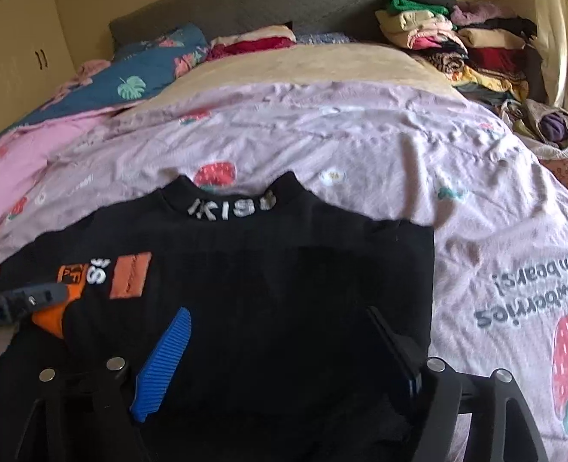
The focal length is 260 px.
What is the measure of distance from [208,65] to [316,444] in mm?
1485

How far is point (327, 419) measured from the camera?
0.388ft

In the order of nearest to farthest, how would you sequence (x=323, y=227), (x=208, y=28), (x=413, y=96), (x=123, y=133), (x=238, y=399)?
(x=238, y=399), (x=323, y=227), (x=413, y=96), (x=123, y=133), (x=208, y=28)

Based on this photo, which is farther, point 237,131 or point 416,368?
point 237,131

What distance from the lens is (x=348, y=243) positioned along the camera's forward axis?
0.208 m

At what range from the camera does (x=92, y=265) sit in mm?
218

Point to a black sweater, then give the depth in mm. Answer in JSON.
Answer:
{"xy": [278, 270], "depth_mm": 203}

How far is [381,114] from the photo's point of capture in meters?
0.403

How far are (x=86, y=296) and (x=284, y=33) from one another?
1702 mm

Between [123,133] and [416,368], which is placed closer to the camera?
[416,368]

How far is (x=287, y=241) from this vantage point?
0.223m

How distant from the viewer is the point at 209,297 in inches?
7.56

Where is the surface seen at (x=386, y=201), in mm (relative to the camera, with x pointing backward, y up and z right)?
(-255, 31, 105)

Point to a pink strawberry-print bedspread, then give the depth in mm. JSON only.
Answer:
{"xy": [364, 141], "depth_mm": 345}

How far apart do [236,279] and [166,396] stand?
0.104 metres

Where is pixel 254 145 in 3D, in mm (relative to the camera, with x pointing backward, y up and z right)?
(-367, 123, -42)

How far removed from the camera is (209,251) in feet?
0.732

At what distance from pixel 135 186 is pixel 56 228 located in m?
0.157

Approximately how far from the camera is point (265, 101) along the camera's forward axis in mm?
495
